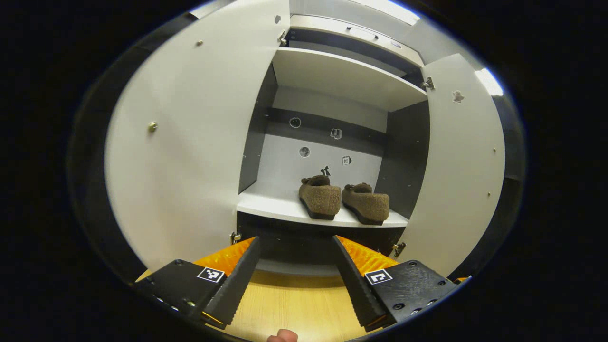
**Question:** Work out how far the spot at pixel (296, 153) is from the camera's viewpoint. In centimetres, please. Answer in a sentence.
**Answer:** The depth of the spot at pixel (296, 153) is 55.4 cm.

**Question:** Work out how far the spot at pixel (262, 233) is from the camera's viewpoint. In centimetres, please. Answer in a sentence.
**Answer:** The depth of the spot at pixel (262, 233) is 51.2 cm.

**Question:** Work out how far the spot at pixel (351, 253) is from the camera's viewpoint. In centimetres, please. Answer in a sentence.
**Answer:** The depth of the spot at pixel (351, 253) is 10.7 cm.

